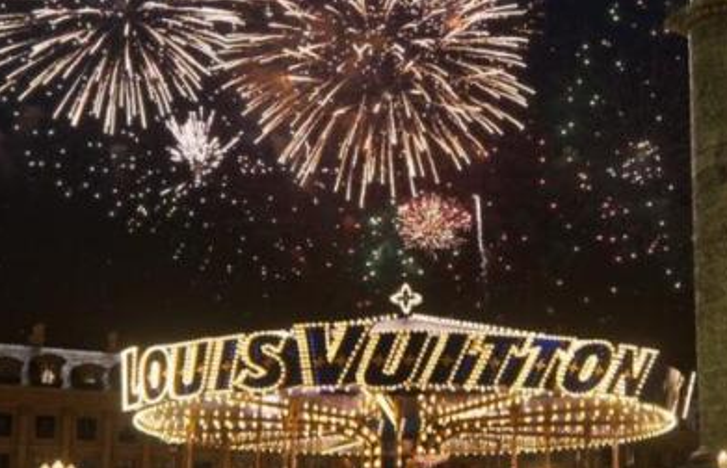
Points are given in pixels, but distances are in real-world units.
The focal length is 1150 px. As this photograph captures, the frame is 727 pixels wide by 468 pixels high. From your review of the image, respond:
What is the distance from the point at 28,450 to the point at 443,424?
5678 cm

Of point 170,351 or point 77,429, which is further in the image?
point 77,429

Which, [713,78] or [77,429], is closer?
[713,78]

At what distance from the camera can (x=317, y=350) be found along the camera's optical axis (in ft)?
50.5

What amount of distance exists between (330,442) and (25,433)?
48.8m

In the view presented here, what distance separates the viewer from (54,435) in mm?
71548

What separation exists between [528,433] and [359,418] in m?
5.59

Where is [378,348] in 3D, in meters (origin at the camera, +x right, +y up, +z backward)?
(0.20, -1.53, -15.39)

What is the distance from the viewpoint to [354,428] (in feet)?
67.5

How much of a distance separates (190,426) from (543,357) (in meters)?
8.71

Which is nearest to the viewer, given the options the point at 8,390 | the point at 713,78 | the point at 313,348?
the point at 313,348

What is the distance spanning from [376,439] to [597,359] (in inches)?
166

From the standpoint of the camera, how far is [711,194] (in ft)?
128

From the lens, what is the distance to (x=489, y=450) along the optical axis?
28334 mm

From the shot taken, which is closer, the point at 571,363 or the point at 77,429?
the point at 571,363

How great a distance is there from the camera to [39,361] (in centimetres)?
7285

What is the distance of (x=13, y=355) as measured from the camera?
239 feet

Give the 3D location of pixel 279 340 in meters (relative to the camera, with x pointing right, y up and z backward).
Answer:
(-1.12, -1.44, -15.47)

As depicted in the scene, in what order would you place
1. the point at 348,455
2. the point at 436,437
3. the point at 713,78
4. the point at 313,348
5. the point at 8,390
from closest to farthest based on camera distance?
the point at 313,348 → the point at 436,437 → the point at 348,455 → the point at 713,78 → the point at 8,390

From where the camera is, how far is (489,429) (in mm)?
23375

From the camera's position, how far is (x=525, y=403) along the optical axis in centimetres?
1995

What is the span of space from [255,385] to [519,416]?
730 cm

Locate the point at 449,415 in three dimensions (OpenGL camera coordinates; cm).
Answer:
(142, -301, -1903)
